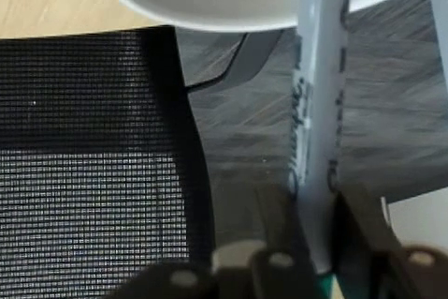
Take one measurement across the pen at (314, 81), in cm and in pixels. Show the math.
Real size: about 1.2 cm
Edges: (293, 80), (344, 83)
Size in the image = sqrt((344 - 293)^2 + (83 - 80)^2) = 51 px
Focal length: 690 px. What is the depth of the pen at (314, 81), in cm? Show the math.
Distance = focal length * real size / size in the image = 690 * 1.2 / 51 = 16.2 cm
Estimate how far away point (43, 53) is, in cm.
86.5
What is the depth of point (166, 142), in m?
0.89
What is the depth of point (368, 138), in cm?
387.6
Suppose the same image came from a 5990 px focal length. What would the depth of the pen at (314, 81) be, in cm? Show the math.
Distance = focal length * real size / size in the image = 5990 * 1.2 / 51 = 140.9 cm
